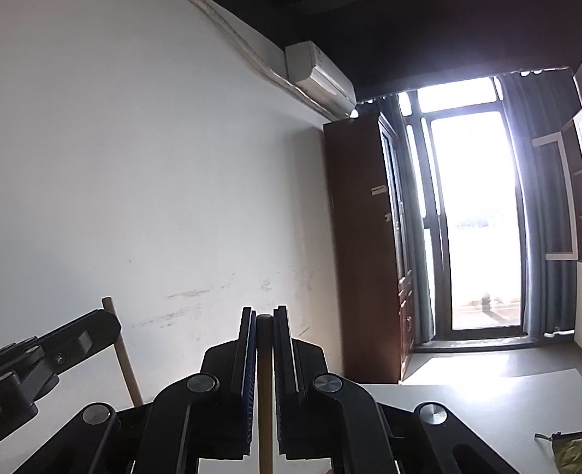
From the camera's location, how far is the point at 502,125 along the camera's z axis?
102.01 inches

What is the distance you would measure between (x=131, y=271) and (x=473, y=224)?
2962 millimetres

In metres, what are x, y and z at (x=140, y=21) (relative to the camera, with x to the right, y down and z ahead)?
(-0.561, -0.834, 0.996)

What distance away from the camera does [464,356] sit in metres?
2.46

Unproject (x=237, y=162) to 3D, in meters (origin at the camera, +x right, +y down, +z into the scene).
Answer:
(-0.240, -0.338, 1.475)

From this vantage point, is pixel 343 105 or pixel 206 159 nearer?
pixel 206 159

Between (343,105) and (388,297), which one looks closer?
(388,297)

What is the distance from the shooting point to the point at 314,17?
228.9 cm

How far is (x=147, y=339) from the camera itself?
0.95m

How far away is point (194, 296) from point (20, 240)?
0.65 metres

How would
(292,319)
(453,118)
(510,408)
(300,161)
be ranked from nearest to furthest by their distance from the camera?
(510,408)
(292,319)
(300,161)
(453,118)

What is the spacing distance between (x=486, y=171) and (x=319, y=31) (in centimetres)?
196.4

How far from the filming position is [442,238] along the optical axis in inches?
117.24

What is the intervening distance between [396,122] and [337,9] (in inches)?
50.85

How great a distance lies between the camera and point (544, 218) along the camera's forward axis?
7.531 ft

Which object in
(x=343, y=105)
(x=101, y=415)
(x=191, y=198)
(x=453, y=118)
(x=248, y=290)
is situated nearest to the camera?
(x=101, y=415)

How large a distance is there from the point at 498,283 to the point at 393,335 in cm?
140.5

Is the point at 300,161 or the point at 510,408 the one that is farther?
the point at 300,161

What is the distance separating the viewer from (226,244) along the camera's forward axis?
1.35 meters

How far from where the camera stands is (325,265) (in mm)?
2194

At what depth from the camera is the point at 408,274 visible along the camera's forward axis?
2544 mm

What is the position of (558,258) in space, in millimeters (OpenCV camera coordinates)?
(2293, 173, 2180)

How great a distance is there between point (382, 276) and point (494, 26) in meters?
2.31
